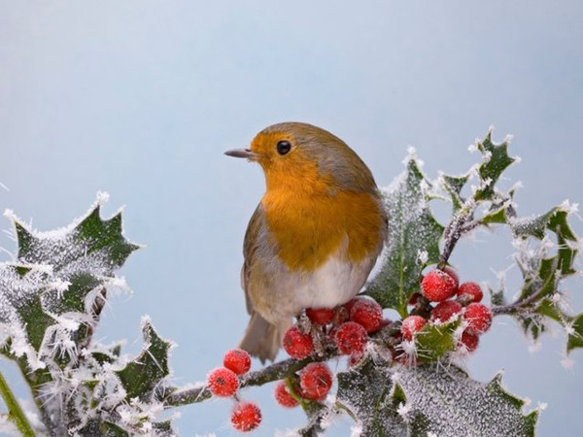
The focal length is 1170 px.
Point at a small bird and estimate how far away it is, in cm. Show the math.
Location: (305, 229)
Edge pixels: (272, 359), (325, 130)
Size in the image = √((325 - 272)² + (359 - 130)²) = 235 px
Real size ≈ 10.3 cm
Depth = focal length · real size / size in the image = 1170 · 10.3 / 235 = 51.3 cm
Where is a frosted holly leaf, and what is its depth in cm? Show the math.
Location: (405, 241)
Edge pixels: (395, 309), (415, 161)
Size in the image = √((415 - 395)² + (309 - 161)²) = 149 px
Real size ≈ 6.0 cm
Depth = focal length · real size / size in the image = 1170 · 6.0 / 149 = 47.1 cm
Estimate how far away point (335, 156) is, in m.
0.52
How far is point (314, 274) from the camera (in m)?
0.50
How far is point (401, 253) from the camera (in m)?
0.48
